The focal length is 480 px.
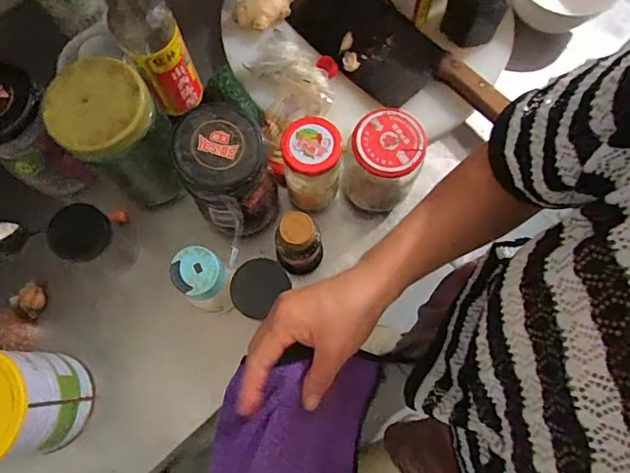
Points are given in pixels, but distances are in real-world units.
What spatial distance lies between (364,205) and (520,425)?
0.316 m

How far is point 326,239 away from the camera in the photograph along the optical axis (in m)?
0.558

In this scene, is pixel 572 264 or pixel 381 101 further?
pixel 381 101

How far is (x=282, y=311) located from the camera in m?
0.345

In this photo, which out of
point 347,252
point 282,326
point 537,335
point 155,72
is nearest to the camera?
point 537,335

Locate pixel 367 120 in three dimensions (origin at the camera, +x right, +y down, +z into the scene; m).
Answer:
(0.052, -0.115, 0.471)

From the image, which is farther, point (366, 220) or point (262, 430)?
point (366, 220)

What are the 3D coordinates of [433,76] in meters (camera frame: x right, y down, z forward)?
(0.145, -0.196, 0.583)

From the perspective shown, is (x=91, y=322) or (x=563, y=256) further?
(x=91, y=322)

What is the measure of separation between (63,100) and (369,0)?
15.65 inches

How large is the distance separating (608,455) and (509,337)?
3.12 inches

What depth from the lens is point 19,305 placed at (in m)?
0.520

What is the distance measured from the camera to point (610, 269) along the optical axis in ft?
0.805

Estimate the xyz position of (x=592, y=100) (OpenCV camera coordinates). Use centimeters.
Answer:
(15.2, -7.4, 26.2)

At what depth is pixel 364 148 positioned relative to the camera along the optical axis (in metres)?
0.465

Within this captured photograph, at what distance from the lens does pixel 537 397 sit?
0.283 m

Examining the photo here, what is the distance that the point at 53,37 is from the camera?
0.612 meters

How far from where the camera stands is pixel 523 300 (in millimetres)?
297

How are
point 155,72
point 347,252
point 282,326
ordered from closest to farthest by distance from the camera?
point 282,326, point 155,72, point 347,252

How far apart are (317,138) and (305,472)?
11.31 inches

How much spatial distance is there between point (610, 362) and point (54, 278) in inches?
21.31

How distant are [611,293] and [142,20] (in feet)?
1.406

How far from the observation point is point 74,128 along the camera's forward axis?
411 millimetres
